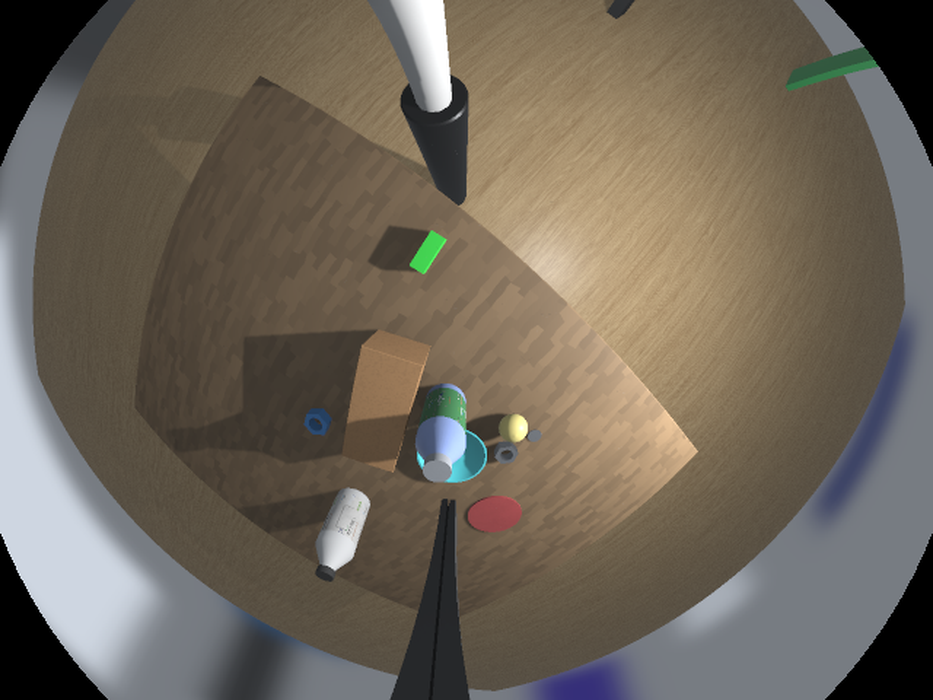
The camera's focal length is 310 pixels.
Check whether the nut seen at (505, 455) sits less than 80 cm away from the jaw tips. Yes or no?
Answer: yes
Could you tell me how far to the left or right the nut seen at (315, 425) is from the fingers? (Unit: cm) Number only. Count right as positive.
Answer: -24.6
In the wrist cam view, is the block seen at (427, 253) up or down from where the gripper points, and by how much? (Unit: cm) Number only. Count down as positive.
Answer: -8.9
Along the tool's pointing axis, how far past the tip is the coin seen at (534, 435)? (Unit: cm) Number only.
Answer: 31.0
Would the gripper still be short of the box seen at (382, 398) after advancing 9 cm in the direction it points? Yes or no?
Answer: yes
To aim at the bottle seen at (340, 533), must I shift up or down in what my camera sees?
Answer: down
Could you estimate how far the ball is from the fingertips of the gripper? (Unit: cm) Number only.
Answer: 31.7
